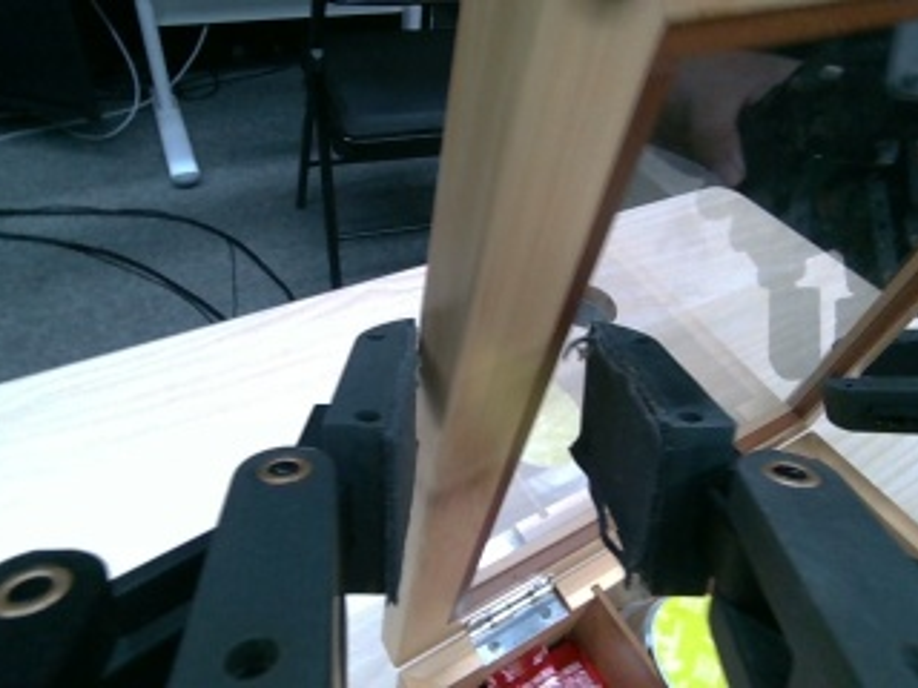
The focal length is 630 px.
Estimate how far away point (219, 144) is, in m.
1.72
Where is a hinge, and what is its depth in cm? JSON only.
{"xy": [529, 609], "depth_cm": 22.9}
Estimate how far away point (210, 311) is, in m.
1.28
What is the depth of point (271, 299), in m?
1.32
